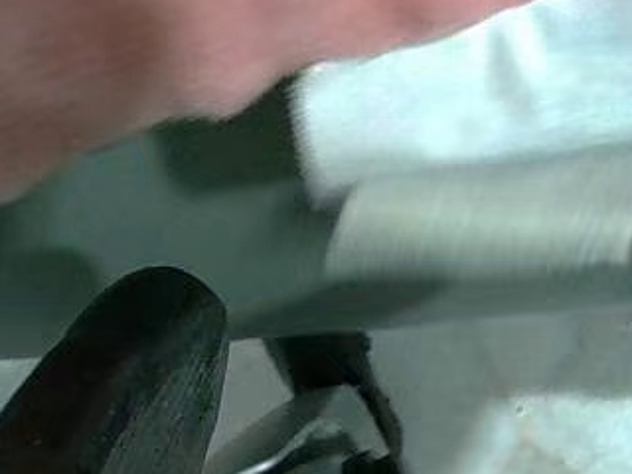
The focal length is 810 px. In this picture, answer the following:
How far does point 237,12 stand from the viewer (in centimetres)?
11.3

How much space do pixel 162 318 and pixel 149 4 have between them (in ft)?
0.153

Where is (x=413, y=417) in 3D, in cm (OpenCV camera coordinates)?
(7.4, 13.6, 59.5)

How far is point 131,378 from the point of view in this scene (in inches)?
3.04

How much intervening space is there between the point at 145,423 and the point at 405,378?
1.728 ft

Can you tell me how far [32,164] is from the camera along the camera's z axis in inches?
5.37

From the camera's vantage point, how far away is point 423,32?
124 millimetres

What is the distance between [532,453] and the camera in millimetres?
593

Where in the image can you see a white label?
(502, 141)

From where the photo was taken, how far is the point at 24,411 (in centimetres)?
7.3

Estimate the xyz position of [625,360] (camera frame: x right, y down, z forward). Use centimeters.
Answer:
(23.2, 9.3, 57.7)

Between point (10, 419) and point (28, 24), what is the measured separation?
64mm

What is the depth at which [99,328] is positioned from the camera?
0.279 feet

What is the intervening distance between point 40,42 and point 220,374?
5.2 centimetres

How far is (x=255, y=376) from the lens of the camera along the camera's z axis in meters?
0.603
